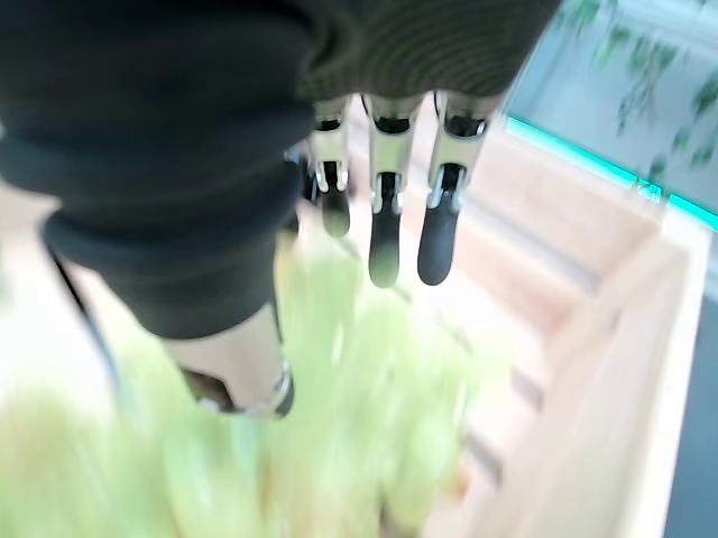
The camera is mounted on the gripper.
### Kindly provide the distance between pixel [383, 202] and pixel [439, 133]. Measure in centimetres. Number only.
3

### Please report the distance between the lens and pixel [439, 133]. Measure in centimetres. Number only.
12

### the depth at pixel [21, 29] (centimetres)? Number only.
3

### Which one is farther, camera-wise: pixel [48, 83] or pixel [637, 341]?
pixel [637, 341]

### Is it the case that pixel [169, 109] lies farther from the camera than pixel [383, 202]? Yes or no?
No.

